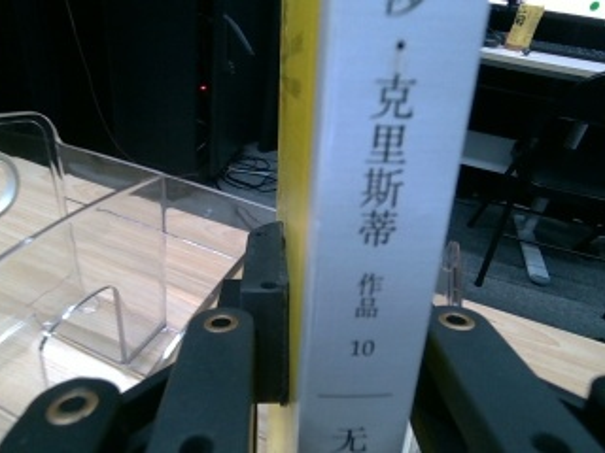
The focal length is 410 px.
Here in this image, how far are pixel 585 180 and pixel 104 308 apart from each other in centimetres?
155.5

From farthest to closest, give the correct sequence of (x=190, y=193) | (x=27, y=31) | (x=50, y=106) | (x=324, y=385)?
(x=50, y=106) → (x=27, y=31) → (x=190, y=193) → (x=324, y=385)

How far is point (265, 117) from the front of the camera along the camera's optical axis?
177.4 cm

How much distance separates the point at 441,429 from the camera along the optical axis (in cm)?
6.7

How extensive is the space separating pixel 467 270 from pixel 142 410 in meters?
1.653

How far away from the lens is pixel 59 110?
128.6 centimetres

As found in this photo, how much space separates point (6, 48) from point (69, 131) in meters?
0.309

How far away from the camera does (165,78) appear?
1.353m

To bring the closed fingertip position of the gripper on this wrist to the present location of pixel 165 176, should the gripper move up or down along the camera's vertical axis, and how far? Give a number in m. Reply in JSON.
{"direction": "up", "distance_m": 0.036}

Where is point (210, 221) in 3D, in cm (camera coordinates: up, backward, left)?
(0.3, -25.9, 5.8)

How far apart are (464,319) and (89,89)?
1480mm

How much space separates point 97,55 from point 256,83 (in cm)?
59.5

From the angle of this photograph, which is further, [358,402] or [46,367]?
[46,367]

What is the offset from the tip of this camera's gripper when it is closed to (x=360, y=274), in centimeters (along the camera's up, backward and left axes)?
(0.0, 5.9, -0.5)

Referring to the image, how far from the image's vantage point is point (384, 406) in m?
0.062

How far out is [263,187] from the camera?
5.516 feet

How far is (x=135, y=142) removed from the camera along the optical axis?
1.473 m

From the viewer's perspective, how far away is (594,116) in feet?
3.944

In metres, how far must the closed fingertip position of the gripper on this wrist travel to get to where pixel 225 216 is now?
0.150

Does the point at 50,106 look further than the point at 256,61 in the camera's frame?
No

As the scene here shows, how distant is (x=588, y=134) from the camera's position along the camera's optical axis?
1.619 metres

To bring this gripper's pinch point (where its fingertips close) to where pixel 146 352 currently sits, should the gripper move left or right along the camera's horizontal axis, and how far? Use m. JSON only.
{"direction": "left", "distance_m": 0.108}

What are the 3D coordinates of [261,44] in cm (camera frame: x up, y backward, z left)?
(69.5, -155.6, 15.6)

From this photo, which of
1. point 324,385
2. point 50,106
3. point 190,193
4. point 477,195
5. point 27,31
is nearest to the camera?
point 324,385

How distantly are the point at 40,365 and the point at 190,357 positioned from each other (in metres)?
0.249

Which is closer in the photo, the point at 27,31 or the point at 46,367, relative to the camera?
the point at 46,367

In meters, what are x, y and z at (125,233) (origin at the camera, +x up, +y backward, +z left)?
(-0.004, -0.268, 0.118)
